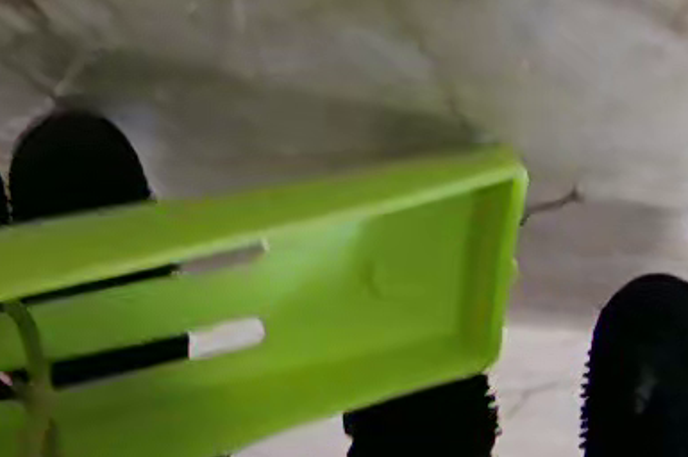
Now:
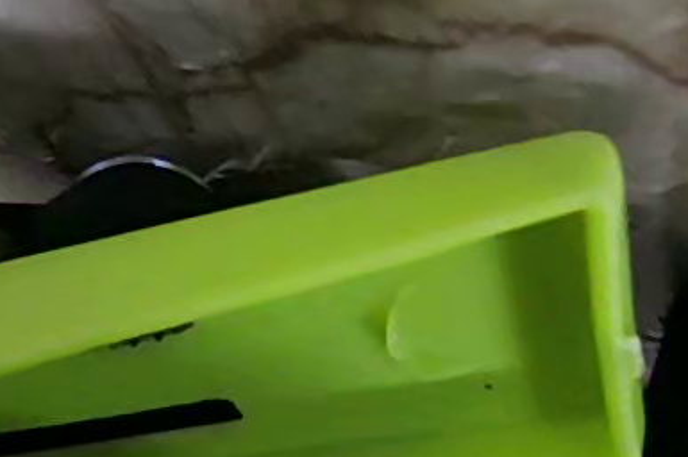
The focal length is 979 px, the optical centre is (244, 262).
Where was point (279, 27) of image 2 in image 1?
out of view
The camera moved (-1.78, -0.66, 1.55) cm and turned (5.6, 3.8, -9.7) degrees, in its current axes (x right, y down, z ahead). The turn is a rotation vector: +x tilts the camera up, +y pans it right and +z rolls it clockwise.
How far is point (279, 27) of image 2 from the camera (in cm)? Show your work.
In image 1: out of view, so can't triangulate
Depth ≈ 6.6 cm
